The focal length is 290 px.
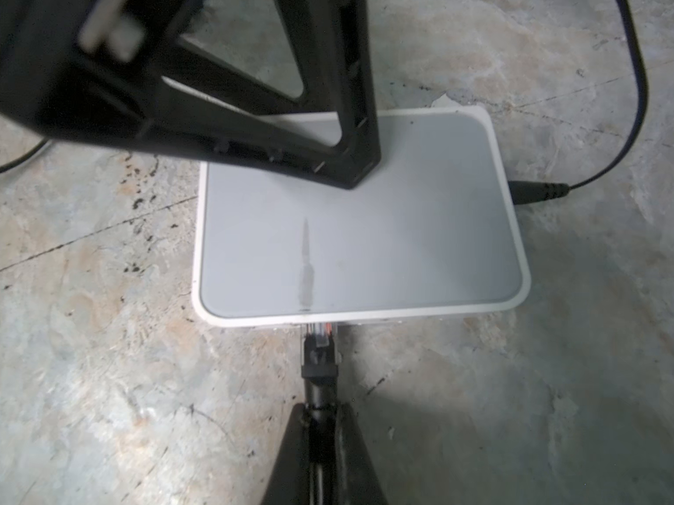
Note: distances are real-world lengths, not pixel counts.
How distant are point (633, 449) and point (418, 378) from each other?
0.234ft

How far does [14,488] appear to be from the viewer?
9.0cm

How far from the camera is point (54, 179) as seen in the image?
0.391 ft

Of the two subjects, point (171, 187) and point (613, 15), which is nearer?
point (171, 187)

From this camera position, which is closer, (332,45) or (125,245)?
(332,45)

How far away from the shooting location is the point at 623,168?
0.133m

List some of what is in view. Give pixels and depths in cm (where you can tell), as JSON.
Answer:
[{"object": "mottled stone table", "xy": [71, 355], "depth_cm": 10.1}, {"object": "round black cable", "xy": [318, 391]}, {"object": "plug", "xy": [318, 348], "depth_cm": 9.0}]

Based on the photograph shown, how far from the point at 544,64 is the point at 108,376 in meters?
0.224

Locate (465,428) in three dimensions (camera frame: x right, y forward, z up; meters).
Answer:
(0.042, 0.101, -0.055)

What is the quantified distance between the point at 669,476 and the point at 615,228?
8.0cm

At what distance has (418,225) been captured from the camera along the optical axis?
97 mm

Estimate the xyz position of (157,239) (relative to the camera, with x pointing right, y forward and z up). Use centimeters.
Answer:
(-7.2, 11.4, 0.5)

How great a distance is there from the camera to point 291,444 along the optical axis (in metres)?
0.074

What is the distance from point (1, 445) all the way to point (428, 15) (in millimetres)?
242

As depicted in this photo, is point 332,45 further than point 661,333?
No

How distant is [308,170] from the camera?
0.088 m

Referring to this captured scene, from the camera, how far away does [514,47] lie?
0.149 metres

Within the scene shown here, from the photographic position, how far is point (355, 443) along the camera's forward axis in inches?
2.91
